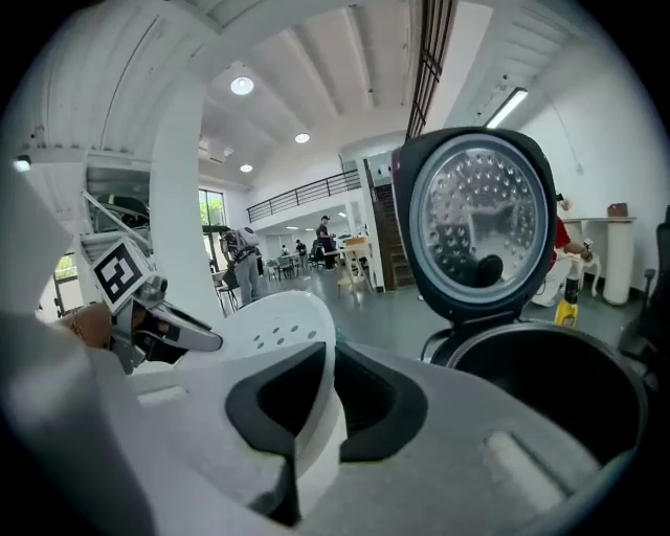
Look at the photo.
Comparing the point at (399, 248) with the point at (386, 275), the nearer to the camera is the point at (386, 275).
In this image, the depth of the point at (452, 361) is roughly 0.15 meters.
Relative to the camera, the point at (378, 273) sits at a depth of 2.26 meters.
